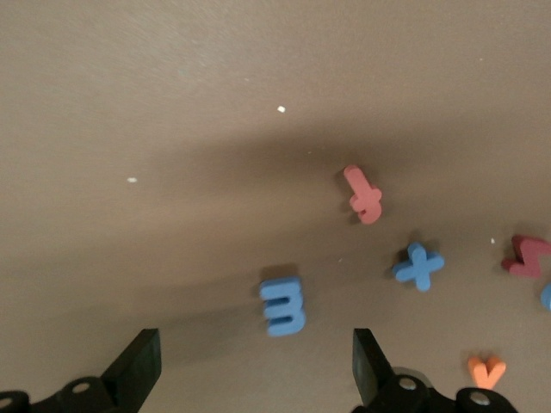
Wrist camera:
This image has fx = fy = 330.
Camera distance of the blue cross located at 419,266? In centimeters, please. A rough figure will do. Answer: ~21 cm.
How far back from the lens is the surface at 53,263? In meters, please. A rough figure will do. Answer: ~0.19 m.
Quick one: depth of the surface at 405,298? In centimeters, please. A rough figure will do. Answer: ~22 cm.
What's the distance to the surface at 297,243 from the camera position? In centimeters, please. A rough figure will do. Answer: ~20 cm.
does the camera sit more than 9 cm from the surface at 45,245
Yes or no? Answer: Yes.
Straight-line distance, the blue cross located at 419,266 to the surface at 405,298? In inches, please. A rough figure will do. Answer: ~1 in.
